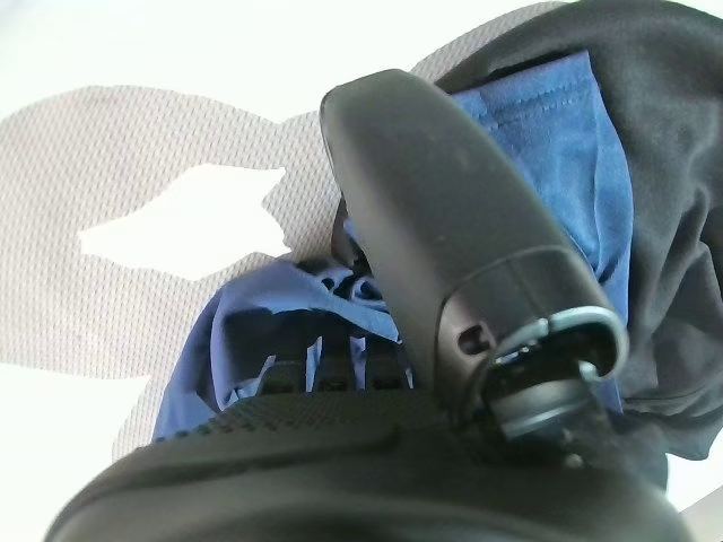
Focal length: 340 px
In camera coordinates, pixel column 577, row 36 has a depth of 14 centimetres.
